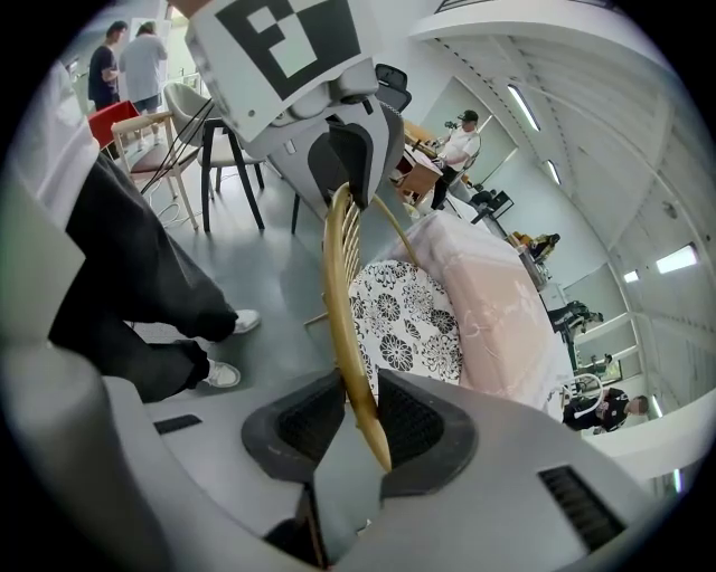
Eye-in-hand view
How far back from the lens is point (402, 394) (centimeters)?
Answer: Approximately 7.8 cm.
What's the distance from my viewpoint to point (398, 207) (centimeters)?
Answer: Approximately 176.2 cm.
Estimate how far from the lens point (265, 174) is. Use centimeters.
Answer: Approximately 114.7 cm.
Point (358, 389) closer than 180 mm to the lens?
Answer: Yes.
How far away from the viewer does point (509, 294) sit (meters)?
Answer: Approximately 0.409 m.
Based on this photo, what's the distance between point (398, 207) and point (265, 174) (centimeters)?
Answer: Approximately 136.3 cm.
